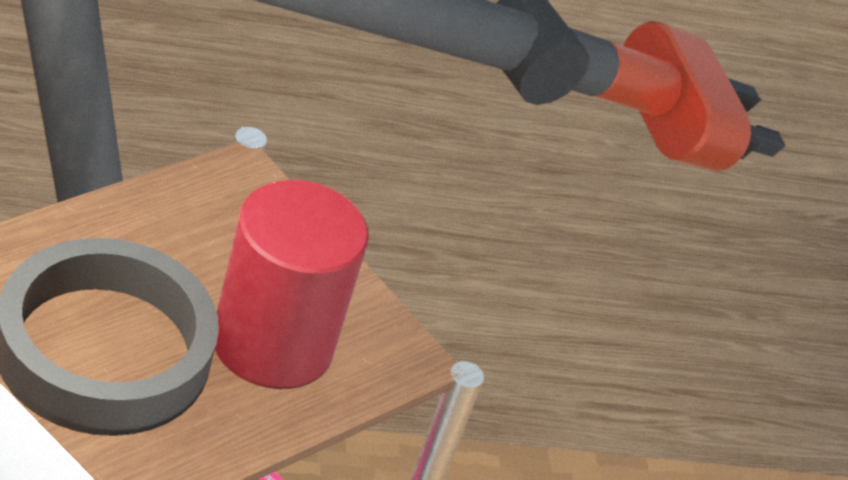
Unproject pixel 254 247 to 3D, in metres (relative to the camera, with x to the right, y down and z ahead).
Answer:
(-0.072, 0.003, 0.808)

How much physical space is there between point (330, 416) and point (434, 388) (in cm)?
5.5

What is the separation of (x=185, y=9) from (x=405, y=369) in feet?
7.329

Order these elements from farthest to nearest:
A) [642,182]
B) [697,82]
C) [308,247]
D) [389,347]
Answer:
[642,182] → [697,82] → [389,347] → [308,247]

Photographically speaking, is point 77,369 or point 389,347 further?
point 389,347

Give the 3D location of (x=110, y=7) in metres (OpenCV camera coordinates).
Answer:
(-0.495, -0.367, 3.005)

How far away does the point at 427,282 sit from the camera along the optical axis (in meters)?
2.735

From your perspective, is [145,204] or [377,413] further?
[145,204]

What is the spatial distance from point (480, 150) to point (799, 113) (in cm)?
61.8

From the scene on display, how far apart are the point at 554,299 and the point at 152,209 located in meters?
1.882

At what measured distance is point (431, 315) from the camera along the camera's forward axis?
8.825ft

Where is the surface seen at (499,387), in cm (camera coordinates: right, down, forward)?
(10.4, 20.3, 262.2)

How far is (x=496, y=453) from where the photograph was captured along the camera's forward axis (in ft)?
5.481

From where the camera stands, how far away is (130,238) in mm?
904

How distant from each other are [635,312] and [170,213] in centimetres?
192.5

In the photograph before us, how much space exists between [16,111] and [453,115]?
26.91 inches

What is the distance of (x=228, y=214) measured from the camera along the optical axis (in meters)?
0.931

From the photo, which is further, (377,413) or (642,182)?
(642,182)

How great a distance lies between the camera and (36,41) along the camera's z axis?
111.1 centimetres

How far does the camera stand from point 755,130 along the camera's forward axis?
4.968 feet

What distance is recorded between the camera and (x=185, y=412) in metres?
0.836

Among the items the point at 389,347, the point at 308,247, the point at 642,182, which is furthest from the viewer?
the point at 642,182

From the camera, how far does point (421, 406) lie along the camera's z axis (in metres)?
2.564
